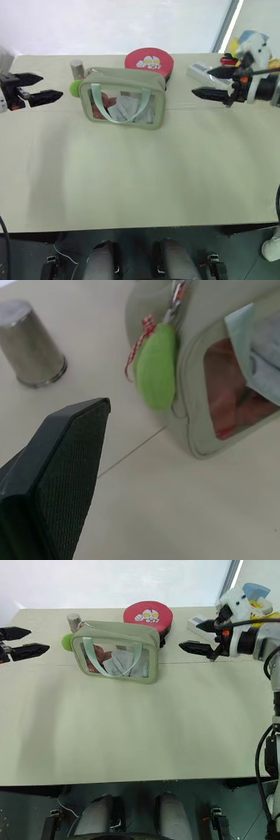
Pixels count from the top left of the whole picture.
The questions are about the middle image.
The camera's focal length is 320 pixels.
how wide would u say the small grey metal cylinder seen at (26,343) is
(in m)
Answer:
~0.053 meters.
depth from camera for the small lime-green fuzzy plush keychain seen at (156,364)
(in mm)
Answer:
~195 millimeters.
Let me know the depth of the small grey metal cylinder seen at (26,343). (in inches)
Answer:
~13.5 inches.
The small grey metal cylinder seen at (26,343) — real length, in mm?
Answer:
~102 millimeters.
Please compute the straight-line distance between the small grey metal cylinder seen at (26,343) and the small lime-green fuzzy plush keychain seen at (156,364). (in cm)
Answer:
~21.7 centimeters.
